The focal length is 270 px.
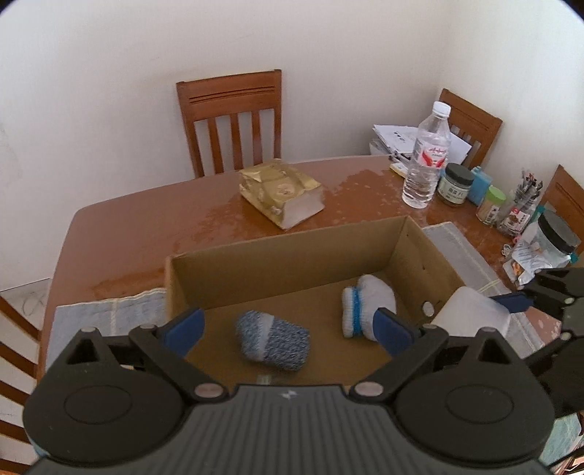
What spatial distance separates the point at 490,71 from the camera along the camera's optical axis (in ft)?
2.512

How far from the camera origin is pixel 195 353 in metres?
0.281

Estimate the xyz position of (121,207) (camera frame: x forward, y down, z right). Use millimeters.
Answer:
(466, -76, -335)

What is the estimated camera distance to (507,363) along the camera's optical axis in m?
0.062

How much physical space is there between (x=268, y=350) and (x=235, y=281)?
8.5cm

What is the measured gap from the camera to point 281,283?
1.075 ft

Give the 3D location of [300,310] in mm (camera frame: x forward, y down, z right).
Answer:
(332, 81, 14)

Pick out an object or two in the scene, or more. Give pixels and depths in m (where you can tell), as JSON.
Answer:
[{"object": "open cardboard box", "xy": [277, 256], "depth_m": 0.290}, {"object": "gold foil packet", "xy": [281, 194], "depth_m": 0.415}, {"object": "white translucent plastic container", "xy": [471, 311], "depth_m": 0.170}, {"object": "water bottle", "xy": [425, 157]}, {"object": "blue-grey speckled sock roll", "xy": [272, 338], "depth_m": 0.265}, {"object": "blue band", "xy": [356, 312]}]

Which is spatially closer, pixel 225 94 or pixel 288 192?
pixel 288 192

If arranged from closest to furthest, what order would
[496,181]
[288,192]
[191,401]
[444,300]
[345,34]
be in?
[191,401] → [444,300] → [288,192] → [345,34] → [496,181]

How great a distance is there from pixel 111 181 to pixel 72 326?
0.838 metres

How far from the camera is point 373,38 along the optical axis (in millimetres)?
857

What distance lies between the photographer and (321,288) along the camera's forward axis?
1.167 ft

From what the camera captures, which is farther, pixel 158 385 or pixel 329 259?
pixel 329 259

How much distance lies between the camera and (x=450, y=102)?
1.026m

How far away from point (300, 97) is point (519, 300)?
1.034 m

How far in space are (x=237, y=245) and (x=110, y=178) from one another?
3.141 ft

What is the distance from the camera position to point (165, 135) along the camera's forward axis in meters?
0.881
